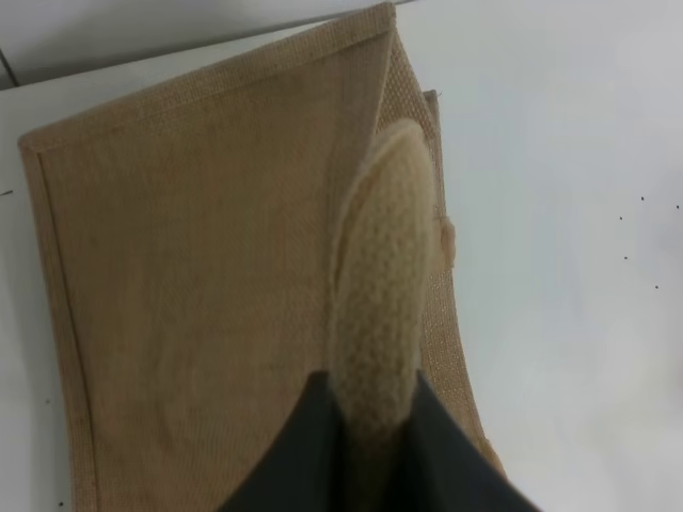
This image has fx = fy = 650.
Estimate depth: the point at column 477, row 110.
Around 34 cm.
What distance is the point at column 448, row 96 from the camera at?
Around 34 cm.
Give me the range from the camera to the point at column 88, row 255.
Around 32 cm.
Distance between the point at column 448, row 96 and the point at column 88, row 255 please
Around 20 cm.
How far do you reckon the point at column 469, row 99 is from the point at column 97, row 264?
Around 20 cm.
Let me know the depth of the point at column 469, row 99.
Around 34 cm.
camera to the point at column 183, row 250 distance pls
Around 31 cm.
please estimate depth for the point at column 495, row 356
Around 32 cm.
